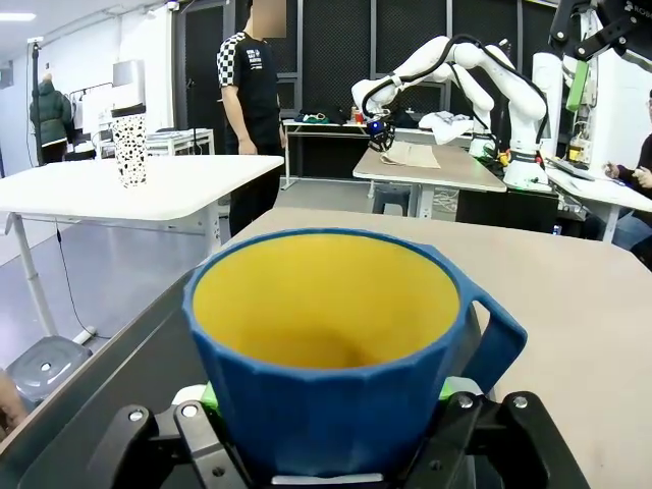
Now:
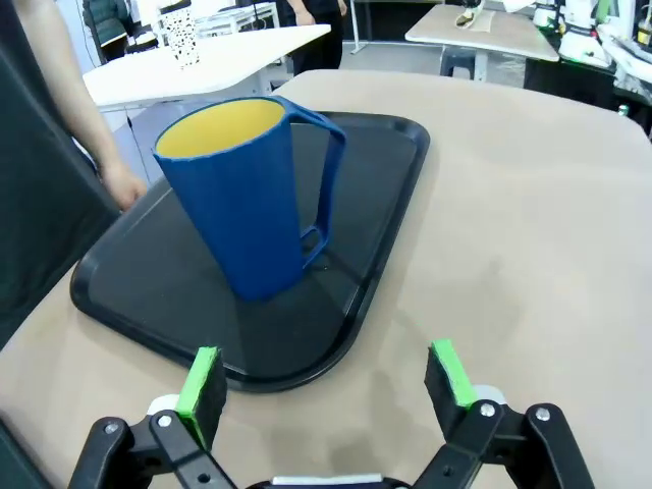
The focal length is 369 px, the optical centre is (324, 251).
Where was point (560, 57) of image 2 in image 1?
[507, 187]
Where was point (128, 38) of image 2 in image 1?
[68, 144]
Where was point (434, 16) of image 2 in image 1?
[376, 152]
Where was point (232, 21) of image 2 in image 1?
[170, 144]
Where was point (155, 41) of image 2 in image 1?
[93, 152]
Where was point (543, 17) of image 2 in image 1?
[479, 147]
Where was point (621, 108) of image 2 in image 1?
[555, 228]
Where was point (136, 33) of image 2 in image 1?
[75, 140]
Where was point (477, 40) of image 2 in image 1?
[429, 176]
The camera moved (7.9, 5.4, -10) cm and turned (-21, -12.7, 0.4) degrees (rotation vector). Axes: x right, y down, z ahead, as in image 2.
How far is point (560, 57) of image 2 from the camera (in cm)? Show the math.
Same point in image 1: (507, 187)
Lens distortion: too large to triangulate
Depth ≈ 106.6 cm
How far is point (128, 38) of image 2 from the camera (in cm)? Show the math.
Same point in image 1: (68, 144)
Lens distortion: too large to triangulate
Depth ≈ 353.9 cm
